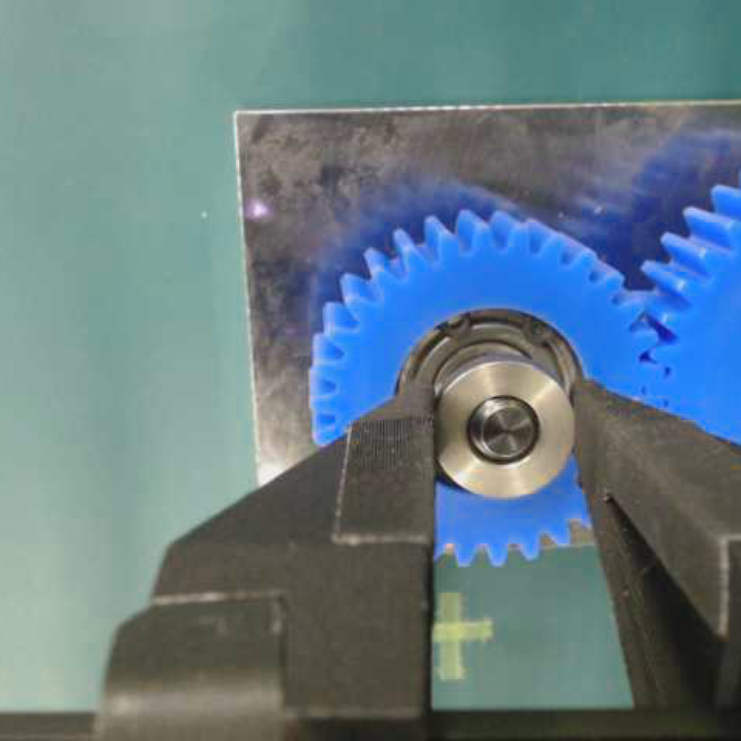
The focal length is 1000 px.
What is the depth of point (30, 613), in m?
0.254
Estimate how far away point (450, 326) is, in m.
0.178
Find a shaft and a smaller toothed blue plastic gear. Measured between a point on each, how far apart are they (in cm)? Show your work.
Shaft: pixel (505, 429), depth ≈ 16.5 cm
Smaller toothed blue plastic gear: pixel (377, 332), depth ≈ 17.7 cm
Offset across the image ≈ 2.7 cm
Depth offset = 17.7 - 16.5 = 1.2 cm
Distance = √(offset across the image² + depth offset²) = √(2.7² + 1.2²) = 3.0 cm
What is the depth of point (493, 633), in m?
0.266
